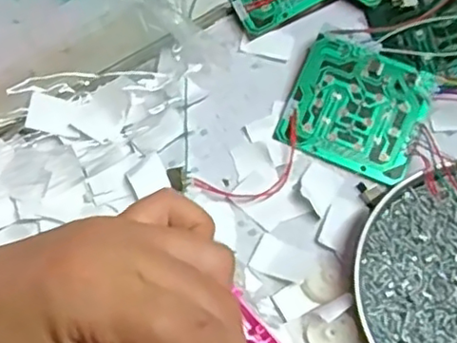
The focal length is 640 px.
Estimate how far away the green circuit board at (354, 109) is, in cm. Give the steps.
Edges: (293, 82), (417, 132)
Physical size ≈ 7.4 cm
Size in pixels = √((417 - 293)² + (132 - 82)²) = 134 px
Distance from the camera = focal length × physical size / size in pixels = 640 × 7.4 / 134 = 35.3 cm
